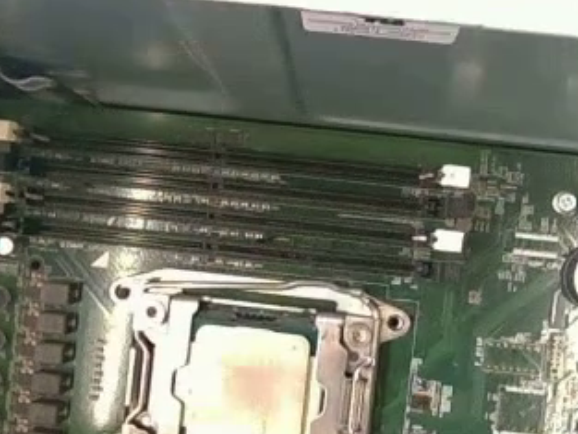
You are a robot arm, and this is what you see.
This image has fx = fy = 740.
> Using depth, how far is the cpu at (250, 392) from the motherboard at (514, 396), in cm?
9.0cm
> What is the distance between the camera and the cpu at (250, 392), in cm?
24.3cm
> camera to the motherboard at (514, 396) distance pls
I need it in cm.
24.6cm
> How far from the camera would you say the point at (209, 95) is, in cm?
22.6cm
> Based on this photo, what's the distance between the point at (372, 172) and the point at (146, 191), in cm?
7.8cm
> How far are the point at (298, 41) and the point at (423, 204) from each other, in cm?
10.0cm
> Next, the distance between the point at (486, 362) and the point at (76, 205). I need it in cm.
15.2cm
